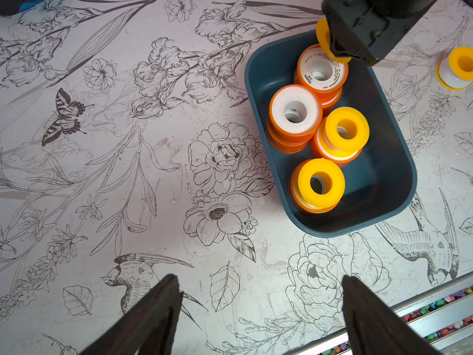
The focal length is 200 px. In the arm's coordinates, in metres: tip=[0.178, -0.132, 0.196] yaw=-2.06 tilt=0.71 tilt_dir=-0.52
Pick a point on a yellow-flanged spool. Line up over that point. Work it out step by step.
Yellow-flanged spool: pixel (339, 139)
Going straight down, the gripper lands at: (258, 246)
Gap right in the image ≈ 0.104 m
Gap up in the image ≈ 0.128 m
Image right, in the arm's axes = (cos(yaw), sin(yaw)) = (cos(-2.06), sin(-2.06)) = (-0.470, -0.883)
Image up, in the arm's axes = (-sin(yaw), cos(yaw)) = (0.883, -0.470)
Move = gap right · image right + gap up · image up = 0.104 · (-0.470, -0.883) + 0.128 · (0.883, -0.470) = (0.064, -0.152) m
Goal = tip + move = (0.178, -0.132) + (0.064, -0.152) = (0.242, -0.284) m
Distance to move = √(0.064² + (-0.152)²) = 0.165 m
Lined up to begin with (within 0.02 m)? 0.165 ≥ 0.02, so no
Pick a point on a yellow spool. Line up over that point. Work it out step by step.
Yellow spool: pixel (323, 41)
Going straight down, the gripper lands at: (258, 246)
Gap right in the image ≈ 0.072 m
Gap up in the image ≈ 0.216 m
Image right, in the arm's axes = (cos(yaw), sin(yaw)) = (cos(-2.06), sin(-2.06)) = (-0.470, -0.883)
Image up, in the arm's axes = (-sin(yaw), cos(yaw)) = (0.883, -0.470)
Move = gap right · image right + gap up · image up = 0.072 · (-0.470, -0.883) + 0.216 · (0.883, -0.470) = (0.157, -0.165) m
Goal = tip + move = (0.178, -0.132) + (0.157, -0.165) = (0.335, -0.297) m
Distance to move = √(0.157² + (-0.165)²) = 0.228 m
Lined up to begin with (within 0.02 m)? 0.228 ≥ 0.02, so no
